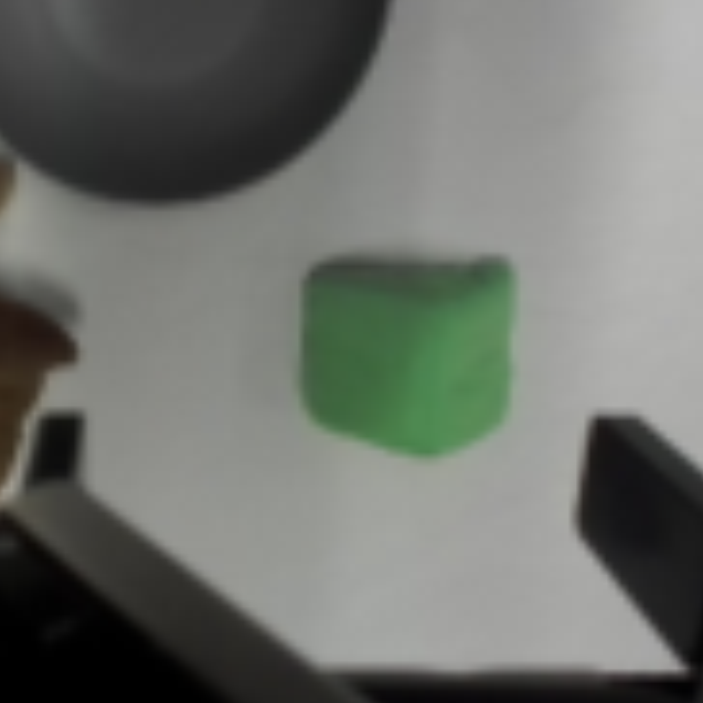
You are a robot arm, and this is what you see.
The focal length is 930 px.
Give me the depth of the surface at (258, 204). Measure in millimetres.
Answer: The camera is 434 mm from the surface at (258, 204).
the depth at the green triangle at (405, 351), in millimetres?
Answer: About 436 mm from the camera.
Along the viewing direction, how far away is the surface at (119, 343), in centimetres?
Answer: The depth is 44.2 cm.
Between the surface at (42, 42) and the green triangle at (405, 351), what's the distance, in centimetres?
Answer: They're about 20.9 cm apart.
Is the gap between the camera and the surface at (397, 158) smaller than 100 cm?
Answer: Yes.
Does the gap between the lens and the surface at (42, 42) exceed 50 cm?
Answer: No.
